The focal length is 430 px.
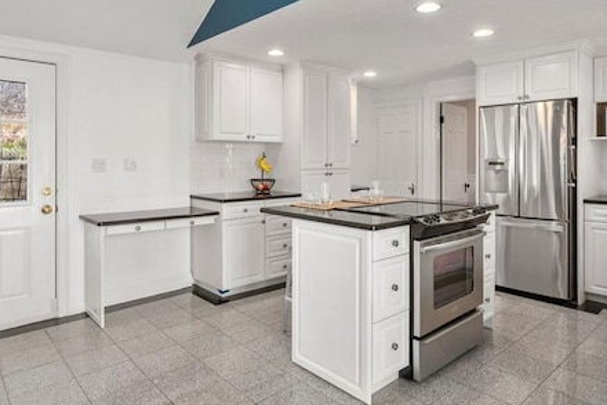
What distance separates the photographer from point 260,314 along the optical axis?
3710mm

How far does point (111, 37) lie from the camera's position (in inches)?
139

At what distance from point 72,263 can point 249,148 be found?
2.04 meters

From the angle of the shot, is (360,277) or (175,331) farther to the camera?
(175,331)

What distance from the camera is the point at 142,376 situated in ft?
8.84

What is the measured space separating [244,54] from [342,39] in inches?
41.8

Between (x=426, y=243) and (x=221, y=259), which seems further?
(x=221, y=259)

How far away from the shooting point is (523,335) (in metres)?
3.22

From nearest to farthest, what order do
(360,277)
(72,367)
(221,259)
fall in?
(360,277)
(72,367)
(221,259)

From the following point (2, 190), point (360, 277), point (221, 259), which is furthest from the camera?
point (221, 259)

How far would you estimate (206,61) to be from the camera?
13.5 feet

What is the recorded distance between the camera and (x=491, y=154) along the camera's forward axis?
166 inches

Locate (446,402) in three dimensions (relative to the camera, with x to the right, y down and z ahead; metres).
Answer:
(0.77, 1.07, 2.37)

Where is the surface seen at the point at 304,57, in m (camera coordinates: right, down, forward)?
(0.01, -1.45, 4.17)

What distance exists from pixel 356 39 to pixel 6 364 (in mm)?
3439

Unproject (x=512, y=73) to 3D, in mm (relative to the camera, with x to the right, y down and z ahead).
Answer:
(2008, -1241, 4002)

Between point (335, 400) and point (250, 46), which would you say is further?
point (250, 46)

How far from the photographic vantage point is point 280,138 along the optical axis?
4627 millimetres

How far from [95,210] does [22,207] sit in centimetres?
54

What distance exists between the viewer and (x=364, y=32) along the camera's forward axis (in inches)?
130

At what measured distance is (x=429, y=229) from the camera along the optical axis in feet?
8.02

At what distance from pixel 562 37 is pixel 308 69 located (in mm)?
2335

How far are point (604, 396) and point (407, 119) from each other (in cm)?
395
